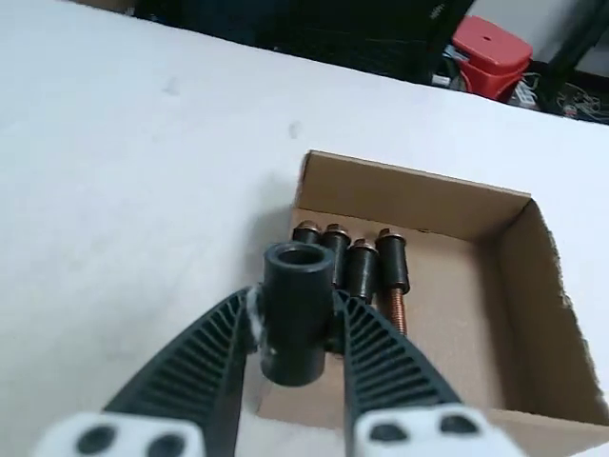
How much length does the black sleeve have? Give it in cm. 4.3 centimeters
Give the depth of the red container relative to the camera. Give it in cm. 132.0 centimeters
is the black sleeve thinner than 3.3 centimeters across Yes
